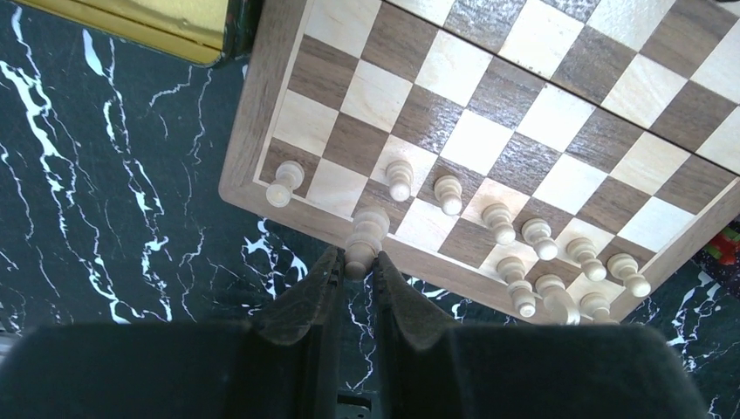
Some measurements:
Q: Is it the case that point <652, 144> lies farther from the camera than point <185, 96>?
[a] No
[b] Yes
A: [a]
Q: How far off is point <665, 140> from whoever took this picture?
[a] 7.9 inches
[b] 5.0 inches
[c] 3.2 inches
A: [a]
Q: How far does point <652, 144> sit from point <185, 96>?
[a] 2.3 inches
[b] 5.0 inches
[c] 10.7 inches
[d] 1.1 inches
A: [c]
